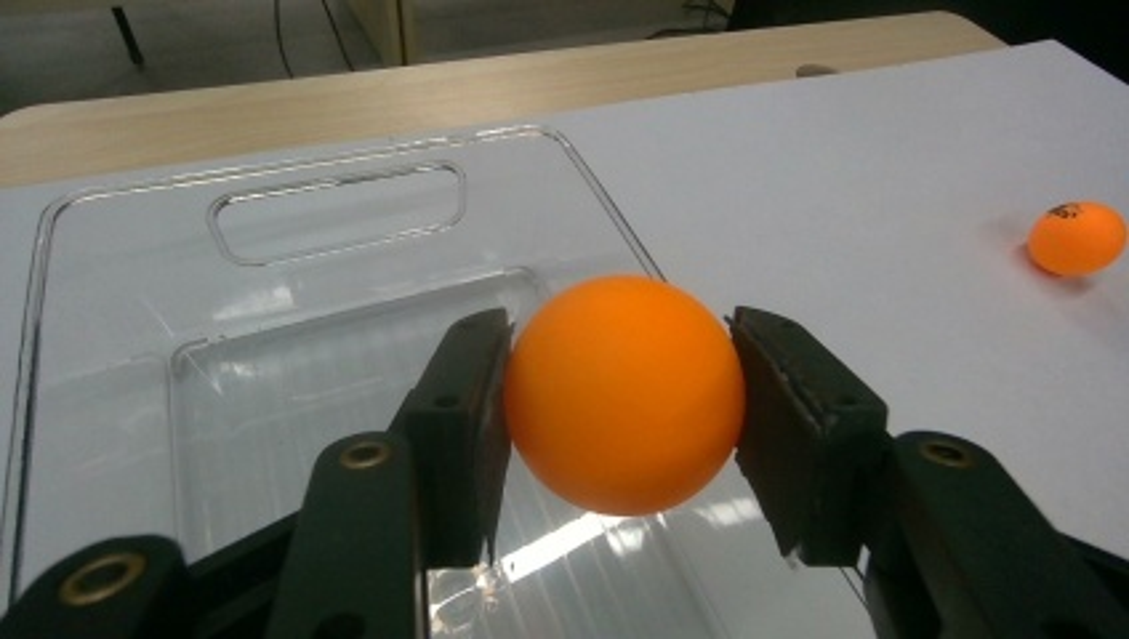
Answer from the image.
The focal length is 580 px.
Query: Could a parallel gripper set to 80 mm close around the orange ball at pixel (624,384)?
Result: Yes.
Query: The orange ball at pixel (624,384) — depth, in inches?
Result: 3 in.
